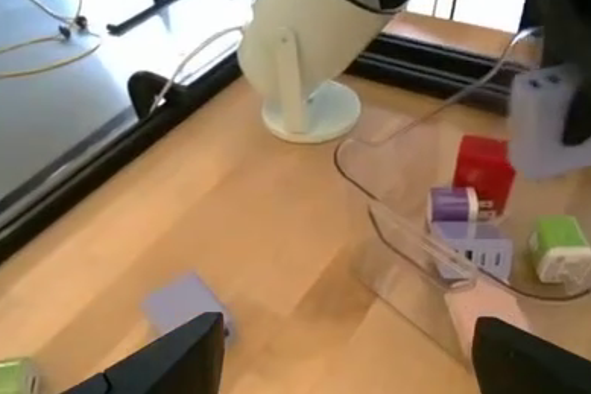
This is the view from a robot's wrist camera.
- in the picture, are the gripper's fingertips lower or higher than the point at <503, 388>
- Higher
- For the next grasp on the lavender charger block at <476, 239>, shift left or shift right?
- Right
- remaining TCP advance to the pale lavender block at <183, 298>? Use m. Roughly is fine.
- 0.22 metres
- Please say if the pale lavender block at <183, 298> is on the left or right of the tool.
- Left
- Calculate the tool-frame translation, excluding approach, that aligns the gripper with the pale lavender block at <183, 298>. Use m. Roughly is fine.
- Left: 0.09 metres and down: 0.09 metres
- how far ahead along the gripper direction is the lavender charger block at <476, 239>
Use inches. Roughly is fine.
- 9 inches
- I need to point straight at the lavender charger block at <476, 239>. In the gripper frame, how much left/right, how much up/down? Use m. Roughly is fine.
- Right: 0.11 metres and down: 0.06 metres
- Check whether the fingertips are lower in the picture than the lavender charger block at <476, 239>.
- Yes
